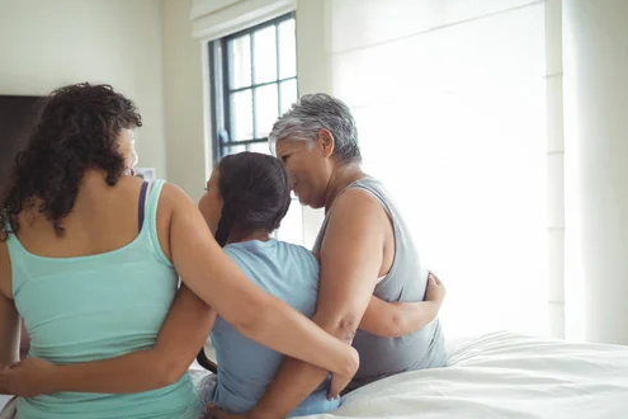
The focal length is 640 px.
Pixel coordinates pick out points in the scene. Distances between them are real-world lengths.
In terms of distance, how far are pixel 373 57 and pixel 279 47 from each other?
1.22 metres

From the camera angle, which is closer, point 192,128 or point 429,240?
point 429,240

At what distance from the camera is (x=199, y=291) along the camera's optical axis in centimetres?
112

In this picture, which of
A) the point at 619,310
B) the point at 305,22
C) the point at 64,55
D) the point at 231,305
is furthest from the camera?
the point at 64,55

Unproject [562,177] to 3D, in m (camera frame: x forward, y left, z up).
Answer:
(2.25, -0.89, 0.12)

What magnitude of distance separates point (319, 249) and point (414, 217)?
54.0 inches

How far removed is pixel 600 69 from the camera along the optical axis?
216 centimetres

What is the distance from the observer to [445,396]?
1202 millimetres

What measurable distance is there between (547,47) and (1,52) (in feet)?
12.8

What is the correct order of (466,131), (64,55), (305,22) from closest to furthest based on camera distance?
(466,131)
(305,22)
(64,55)

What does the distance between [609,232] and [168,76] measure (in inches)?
155

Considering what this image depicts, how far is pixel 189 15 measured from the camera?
15.6 feet

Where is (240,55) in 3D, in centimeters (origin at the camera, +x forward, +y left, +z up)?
(458, 52, 110)

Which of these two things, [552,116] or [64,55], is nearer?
[552,116]

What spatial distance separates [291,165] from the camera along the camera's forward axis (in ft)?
5.87

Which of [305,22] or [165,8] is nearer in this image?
[305,22]

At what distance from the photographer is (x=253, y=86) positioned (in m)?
4.48

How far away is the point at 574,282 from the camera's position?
88.3 inches

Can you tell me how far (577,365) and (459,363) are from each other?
0.28 metres

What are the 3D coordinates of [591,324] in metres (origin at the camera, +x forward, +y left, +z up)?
(2.22, -0.98, -0.41)

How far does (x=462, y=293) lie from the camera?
8.74 ft

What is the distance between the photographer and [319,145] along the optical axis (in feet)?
5.72

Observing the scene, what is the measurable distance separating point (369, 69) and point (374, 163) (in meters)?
0.46
